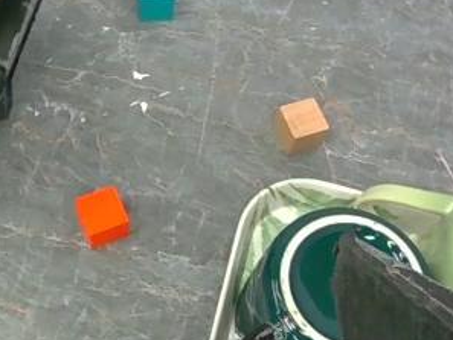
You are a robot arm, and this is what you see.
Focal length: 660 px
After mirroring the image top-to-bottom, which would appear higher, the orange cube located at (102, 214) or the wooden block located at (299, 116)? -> The orange cube
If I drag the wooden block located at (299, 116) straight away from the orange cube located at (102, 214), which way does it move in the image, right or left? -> Right
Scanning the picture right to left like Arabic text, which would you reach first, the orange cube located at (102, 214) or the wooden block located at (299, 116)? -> The wooden block
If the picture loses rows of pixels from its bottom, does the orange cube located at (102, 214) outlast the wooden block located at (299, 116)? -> No
